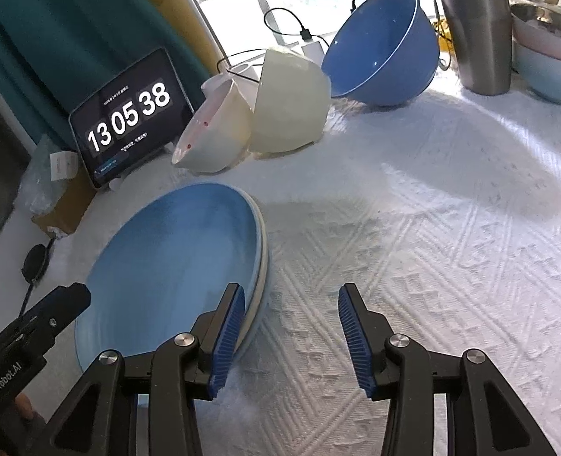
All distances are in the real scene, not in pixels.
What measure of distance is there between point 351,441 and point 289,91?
0.834 ft

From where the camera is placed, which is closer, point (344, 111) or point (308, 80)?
point (308, 80)

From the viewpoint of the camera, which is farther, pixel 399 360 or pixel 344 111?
pixel 344 111

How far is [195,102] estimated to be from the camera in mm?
444

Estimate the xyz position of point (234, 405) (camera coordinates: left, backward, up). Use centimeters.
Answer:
(3.0, -13.9, -11.1)

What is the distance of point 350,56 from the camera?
289mm

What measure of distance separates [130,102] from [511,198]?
549mm

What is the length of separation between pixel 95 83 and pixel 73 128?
99mm

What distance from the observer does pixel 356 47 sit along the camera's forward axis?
282mm

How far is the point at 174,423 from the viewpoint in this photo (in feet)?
0.154

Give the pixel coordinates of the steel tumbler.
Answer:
(476, 24)

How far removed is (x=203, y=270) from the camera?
208 mm

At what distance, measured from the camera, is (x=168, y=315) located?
196 mm

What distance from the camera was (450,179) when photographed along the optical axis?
17.8cm

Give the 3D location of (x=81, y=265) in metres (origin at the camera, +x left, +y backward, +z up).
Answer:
(0.300, -0.316, -0.058)

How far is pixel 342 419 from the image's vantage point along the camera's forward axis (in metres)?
0.113

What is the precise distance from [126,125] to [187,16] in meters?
0.221

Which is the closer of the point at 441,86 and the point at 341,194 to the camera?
the point at 341,194
